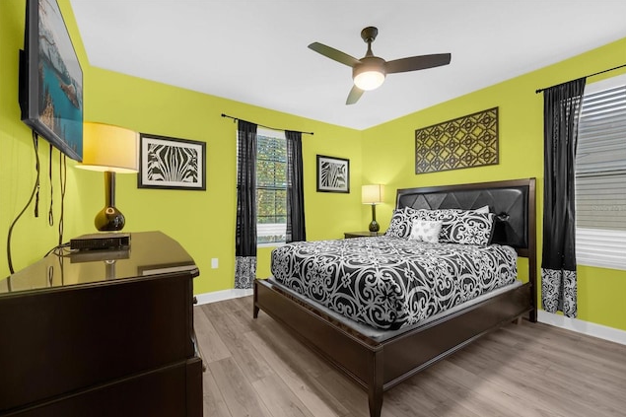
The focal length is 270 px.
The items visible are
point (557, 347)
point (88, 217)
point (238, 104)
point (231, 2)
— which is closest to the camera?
point (231, 2)

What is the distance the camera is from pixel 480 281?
2198 millimetres

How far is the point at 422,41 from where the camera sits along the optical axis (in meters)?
2.37

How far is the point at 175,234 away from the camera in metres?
3.23

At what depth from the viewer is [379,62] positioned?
6.96ft

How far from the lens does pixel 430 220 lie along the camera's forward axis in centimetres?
317

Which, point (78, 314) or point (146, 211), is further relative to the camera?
point (146, 211)

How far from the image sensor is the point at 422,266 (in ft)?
6.01

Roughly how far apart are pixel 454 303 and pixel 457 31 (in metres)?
2.22

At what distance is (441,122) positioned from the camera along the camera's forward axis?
12.1 ft

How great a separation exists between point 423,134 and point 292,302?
3081 mm

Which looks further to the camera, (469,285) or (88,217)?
(88,217)

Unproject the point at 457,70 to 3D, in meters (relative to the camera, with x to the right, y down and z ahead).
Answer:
(1.56, -1.49, 2.86)

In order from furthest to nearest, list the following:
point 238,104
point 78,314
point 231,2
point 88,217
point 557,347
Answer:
point 238,104 → point 88,217 → point 557,347 → point 231,2 → point 78,314

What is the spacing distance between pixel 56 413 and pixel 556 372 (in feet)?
9.21

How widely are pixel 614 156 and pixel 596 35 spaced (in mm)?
1066

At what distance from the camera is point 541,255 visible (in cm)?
279

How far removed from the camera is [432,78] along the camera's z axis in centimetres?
301

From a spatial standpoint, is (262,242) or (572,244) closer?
(572,244)

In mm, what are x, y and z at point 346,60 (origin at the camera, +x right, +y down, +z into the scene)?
(268, -1185, 2126)

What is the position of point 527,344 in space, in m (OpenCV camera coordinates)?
(1.89, 1.20, 2.34)

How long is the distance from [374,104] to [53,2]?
331 cm

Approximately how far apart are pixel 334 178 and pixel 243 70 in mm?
2306
